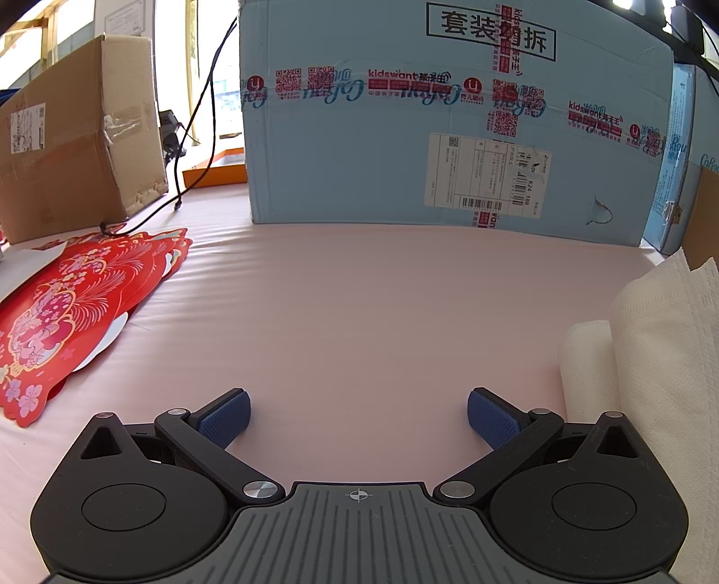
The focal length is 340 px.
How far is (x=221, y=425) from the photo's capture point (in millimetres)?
108

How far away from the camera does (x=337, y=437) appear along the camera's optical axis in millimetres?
141

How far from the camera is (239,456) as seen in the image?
0.428 feet

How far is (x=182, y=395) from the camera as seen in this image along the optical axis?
0.509 feet

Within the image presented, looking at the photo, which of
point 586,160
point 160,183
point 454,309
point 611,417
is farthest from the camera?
point 160,183

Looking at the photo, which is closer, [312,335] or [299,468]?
[299,468]

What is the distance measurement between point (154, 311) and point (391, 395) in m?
0.18

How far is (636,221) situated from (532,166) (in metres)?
0.17

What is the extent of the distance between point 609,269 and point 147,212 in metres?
0.59

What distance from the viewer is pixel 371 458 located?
0.13 meters

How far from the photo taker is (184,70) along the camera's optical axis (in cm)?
142.6

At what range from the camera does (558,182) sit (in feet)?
0.94

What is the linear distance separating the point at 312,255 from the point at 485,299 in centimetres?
14.3

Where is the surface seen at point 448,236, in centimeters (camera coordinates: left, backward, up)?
(-8.3, -30.6, 6.9)

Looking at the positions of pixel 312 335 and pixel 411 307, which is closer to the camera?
pixel 312 335

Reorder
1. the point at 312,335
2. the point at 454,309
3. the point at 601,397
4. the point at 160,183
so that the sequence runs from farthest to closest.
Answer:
the point at 160,183, the point at 454,309, the point at 312,335, the point at 601,397

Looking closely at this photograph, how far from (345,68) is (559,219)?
267 mm

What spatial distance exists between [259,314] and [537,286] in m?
0.21

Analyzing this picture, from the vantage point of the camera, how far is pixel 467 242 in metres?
0.30

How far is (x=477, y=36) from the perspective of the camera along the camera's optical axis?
21.3cm

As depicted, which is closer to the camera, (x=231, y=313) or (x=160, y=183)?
(x=231, y=313)

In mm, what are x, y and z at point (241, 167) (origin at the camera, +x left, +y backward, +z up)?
(185, -462, 220)

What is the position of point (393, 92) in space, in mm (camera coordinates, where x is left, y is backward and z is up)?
(-30, -253, 194)
